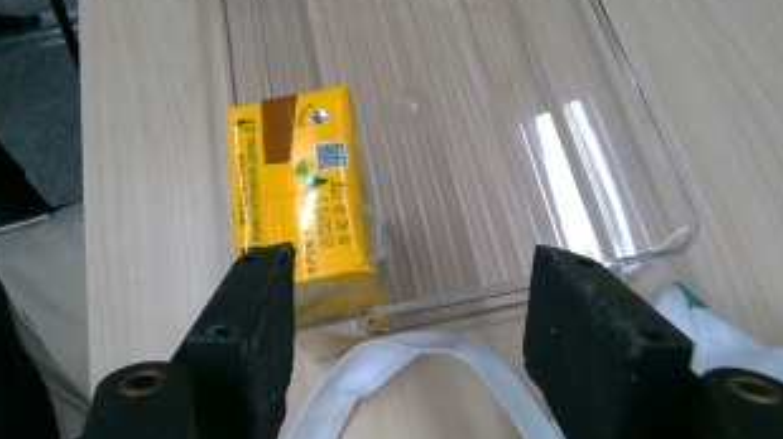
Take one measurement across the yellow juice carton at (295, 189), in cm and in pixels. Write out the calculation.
Real span ≈ 7.1 cm
Edges: (280, 99), (318, 318)
Span in the image = √((318 − 280)² + (318 − 99)²) = 222 px
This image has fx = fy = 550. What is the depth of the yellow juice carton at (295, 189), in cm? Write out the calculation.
Distance from the camera = focal length × real span / span in the image = 550 × 7.1 / 222 = 17.6 cm
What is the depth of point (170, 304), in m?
0.276
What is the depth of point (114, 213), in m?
0.298
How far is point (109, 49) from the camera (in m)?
0.339
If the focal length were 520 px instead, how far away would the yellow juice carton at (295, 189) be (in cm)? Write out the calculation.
Distance from the camera = focal length × real span / span in the image = 520 × 7.1 / 222 = 16.6 cm
